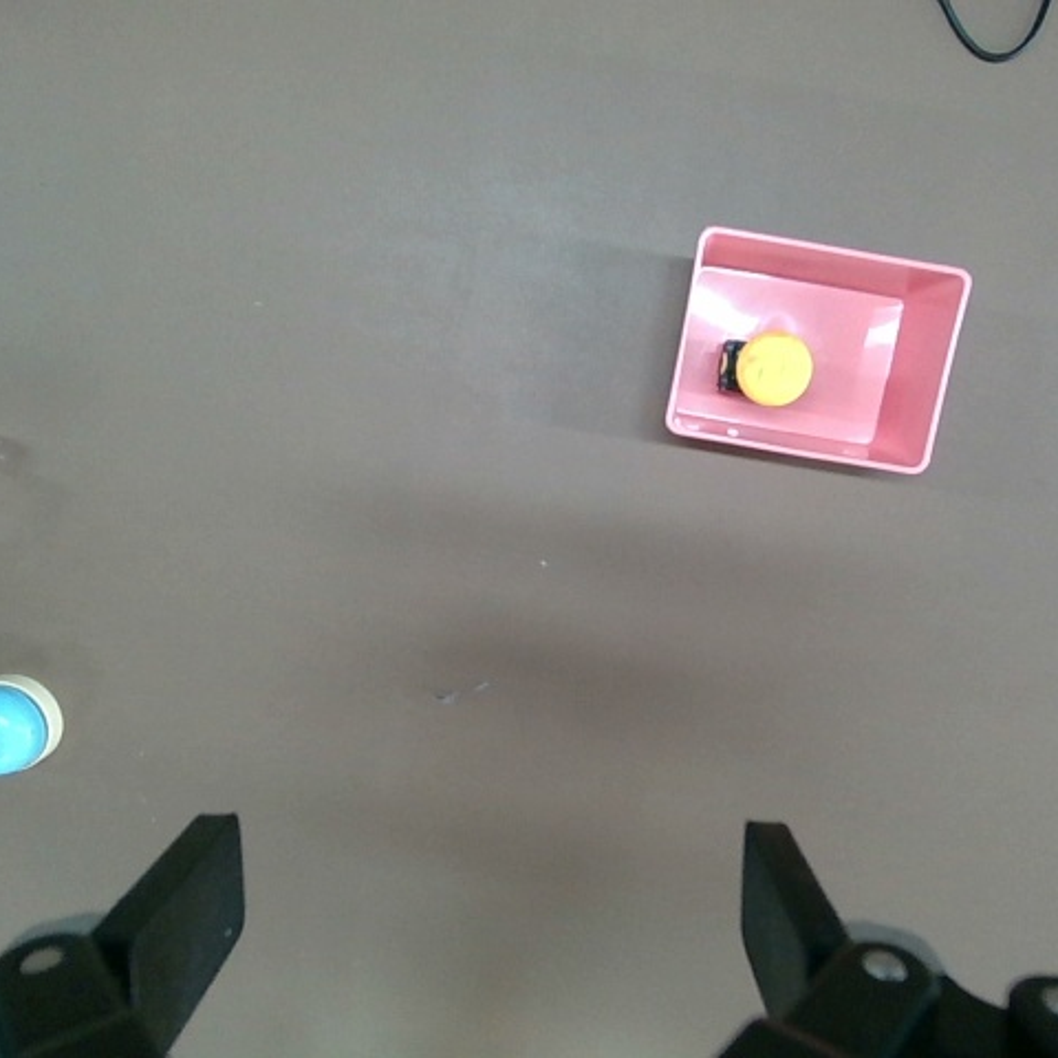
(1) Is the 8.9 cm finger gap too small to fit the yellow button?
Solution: no
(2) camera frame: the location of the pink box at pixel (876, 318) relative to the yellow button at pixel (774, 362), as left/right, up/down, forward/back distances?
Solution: right by 8.0 cm, up by 4.1 cm, forward by 7.2 cm
